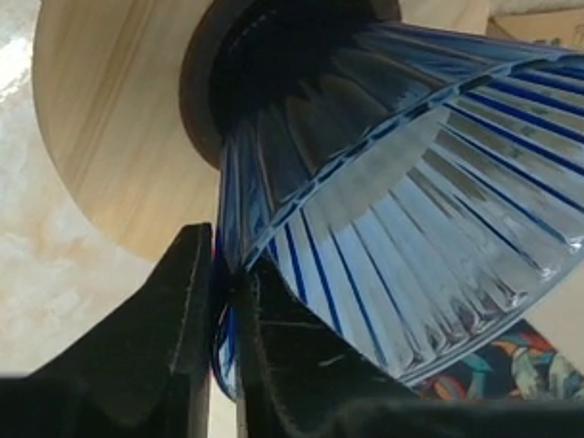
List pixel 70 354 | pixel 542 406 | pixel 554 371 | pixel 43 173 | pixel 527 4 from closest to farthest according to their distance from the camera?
pixel 542 406
pixel 70 354
pixel 43 173
pixel 527 4
pixel 554 371

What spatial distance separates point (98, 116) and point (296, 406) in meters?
0.102

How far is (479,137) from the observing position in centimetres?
17.0

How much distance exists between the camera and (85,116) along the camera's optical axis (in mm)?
152

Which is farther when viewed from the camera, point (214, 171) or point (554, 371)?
point (554, 371)

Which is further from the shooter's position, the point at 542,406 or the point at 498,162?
the point at 498,162

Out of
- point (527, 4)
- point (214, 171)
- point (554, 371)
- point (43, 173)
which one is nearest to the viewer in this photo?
point (214, 171)

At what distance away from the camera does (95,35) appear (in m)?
0.142

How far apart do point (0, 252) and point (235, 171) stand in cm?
23.7

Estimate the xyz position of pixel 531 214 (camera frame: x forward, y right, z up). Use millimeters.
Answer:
(171, 52, 1)

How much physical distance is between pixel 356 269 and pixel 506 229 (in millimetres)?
35

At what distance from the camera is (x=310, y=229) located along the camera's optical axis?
7.41 inches

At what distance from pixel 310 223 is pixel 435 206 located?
0.030 metres

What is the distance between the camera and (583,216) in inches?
6.47

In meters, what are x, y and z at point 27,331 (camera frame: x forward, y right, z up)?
(0.377, -0.135, -0.057)

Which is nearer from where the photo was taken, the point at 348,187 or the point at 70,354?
the point at 70,354

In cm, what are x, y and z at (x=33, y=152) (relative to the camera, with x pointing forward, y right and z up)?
(31.8, -11.3, 2.9)

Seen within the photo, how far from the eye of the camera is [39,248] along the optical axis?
35.0 cm

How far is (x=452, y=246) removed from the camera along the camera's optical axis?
181 mm

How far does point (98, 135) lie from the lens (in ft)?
0.515

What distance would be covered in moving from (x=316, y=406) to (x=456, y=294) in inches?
4.48

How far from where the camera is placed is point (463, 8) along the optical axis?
7.57 inches

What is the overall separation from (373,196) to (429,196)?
14mm
